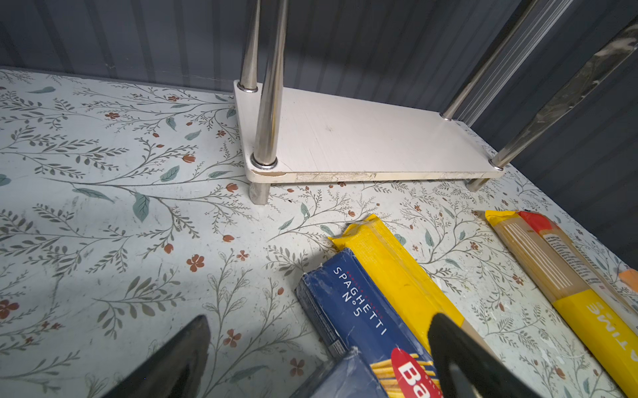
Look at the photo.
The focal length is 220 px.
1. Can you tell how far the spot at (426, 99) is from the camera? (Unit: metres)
0.701 metres
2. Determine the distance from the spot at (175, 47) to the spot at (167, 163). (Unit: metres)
0.241 metres
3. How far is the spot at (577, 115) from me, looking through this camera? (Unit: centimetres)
56.6 centimetres
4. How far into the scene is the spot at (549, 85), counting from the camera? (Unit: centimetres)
62.5 centimetres
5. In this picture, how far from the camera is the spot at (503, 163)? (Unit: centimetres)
43.3 centimetres
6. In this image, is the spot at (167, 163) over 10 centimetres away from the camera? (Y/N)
Y
